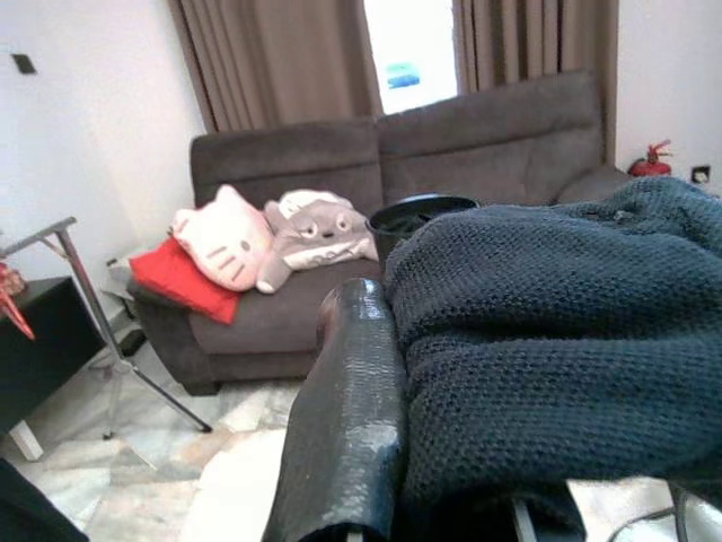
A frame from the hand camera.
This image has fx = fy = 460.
Operator: Is the dark knit fabric near (565, 328) further away from the camera than the spot at (247, 267)? Write 1 for yes and 0 for no.
Robot: 0
Operator: Measure the spot at (530, 37) to the dark knit fabric near (565, 328), straight line. No need to be exact.
Robot: 1.9 m
Operator: How far does the spot at (177, 235) lie from the point of view of this shot? No need to be exact.
Robot: 1.4 m
Operator: Which of the spot at (533, 299) and the spot at (107, 456) is the camera farther from?
Robot: the spot at (107, 456)
Operator: What depth does the camera see the spot at (358, 254) at? No need to be exact.
Robot: 1.5 m
Operator: how far is the spot at (554, 322) from the spot at (177, 235) in real life
No need to be exact.
Robot: 1.5 m
